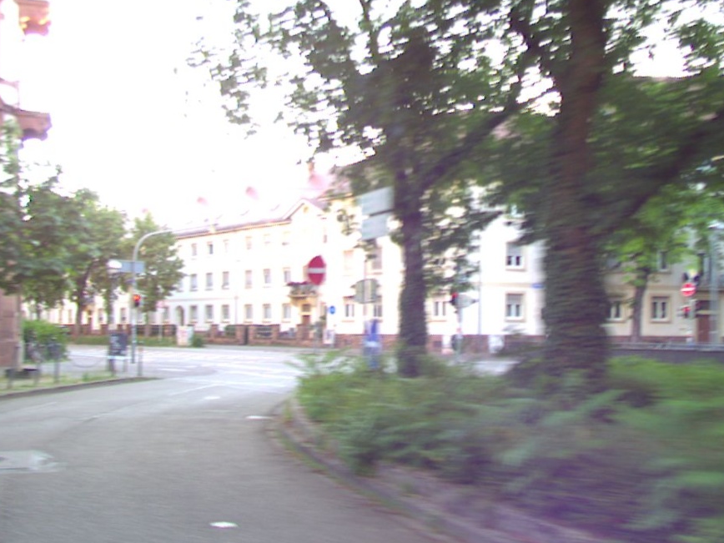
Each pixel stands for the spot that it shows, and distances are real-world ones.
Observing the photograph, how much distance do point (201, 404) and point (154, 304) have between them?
164 ft

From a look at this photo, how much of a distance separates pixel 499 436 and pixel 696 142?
12.9ft

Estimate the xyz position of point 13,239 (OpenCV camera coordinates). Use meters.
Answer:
(-9.67, -0.83, 23.40)

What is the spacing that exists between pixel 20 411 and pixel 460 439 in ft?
35.7

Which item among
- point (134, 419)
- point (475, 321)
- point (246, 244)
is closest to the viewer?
point (134, 419)

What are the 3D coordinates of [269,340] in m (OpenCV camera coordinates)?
(-6.76, 4.98, 61.35)

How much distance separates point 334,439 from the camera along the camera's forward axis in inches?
369

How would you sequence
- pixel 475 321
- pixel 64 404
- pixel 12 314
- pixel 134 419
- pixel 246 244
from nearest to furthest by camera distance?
pixel 134 419 < pixel 64 404 < pixel 12 314 < pixel 475 321 < pixel 246 244

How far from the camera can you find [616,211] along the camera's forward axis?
8968mm

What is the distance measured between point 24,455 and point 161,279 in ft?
188

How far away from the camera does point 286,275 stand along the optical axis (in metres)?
70.3

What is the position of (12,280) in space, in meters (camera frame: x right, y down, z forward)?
(-9.18, 0.24, 22.04)

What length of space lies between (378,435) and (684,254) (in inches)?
383

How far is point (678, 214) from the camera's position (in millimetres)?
11627

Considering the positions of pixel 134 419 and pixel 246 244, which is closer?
pixel 134 419

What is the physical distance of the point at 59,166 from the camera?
23.0 m

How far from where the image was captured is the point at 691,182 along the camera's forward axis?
8.42m

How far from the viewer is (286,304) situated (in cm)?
6981

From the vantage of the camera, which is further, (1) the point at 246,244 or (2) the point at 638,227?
(1) the point at 246,244

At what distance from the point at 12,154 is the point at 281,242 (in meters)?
48.5

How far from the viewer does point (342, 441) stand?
795cm

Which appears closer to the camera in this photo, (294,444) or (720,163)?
(720,163)

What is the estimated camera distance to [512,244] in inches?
431
